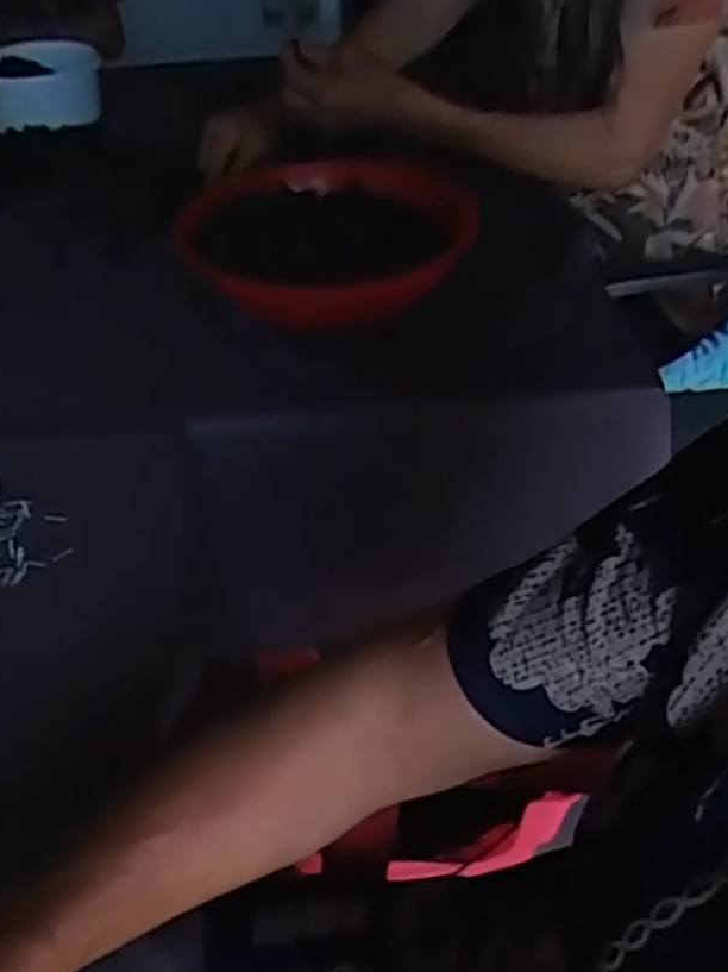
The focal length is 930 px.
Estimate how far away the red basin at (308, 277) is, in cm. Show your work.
Endpoints: (179, 254), (478, 213)
True size ≈ 25.5 cm
Size in the image = √((478 − 179)² + (254 − 213)²) = 302 px
Depth = focal length × true size ÷ size in the image = 930 × 25.5 ÷ 302 = 78.5 cm
